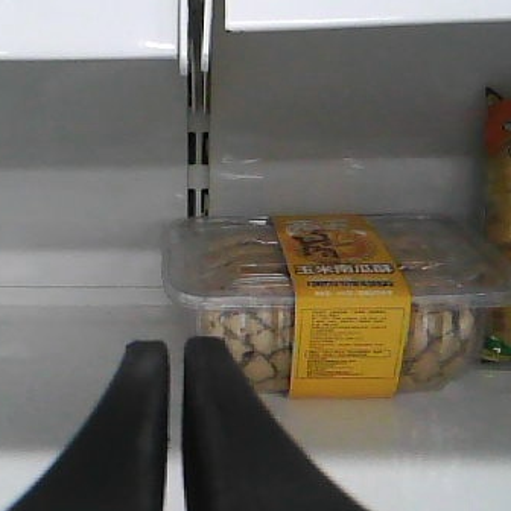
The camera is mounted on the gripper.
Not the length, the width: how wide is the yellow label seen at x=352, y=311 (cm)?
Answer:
6.9
